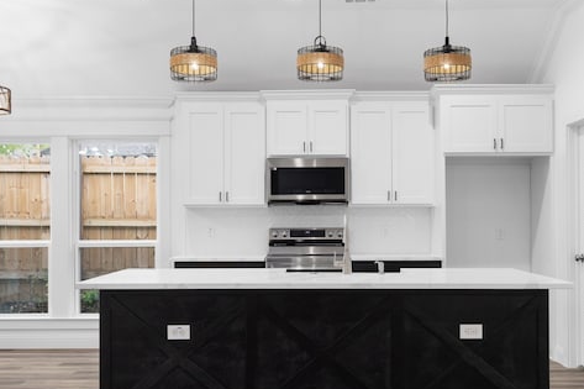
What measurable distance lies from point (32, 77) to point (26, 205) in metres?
1.27

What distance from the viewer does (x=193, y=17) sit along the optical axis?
211 inches

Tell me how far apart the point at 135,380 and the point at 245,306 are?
693mm

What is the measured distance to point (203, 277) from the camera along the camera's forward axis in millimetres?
3720

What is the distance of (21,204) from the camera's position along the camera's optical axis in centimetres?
671

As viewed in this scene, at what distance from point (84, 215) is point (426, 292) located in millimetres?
4274

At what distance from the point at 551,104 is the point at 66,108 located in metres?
4.45

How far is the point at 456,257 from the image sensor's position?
6281 mm

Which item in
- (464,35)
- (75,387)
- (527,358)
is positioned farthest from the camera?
(464,35)

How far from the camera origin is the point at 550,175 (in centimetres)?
566

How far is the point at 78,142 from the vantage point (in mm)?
6699

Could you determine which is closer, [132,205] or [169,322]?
[169,322]

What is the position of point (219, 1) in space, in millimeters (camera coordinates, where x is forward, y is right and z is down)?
(5406, -573, -1521)

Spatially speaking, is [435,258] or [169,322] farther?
[435,258]

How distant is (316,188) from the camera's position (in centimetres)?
600

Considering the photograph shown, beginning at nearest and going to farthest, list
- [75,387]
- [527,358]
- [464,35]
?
[527,358] < [75,387] < [464,35]

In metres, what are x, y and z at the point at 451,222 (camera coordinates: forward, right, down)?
(6.28, 1.50, 0.27)

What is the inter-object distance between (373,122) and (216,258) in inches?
72.9

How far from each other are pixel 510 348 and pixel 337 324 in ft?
2.99

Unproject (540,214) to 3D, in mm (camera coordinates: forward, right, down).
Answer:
(5935, 2227, 176)

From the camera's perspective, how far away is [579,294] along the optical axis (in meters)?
5.19

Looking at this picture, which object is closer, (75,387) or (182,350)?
(182,350)

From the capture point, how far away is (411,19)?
561cm
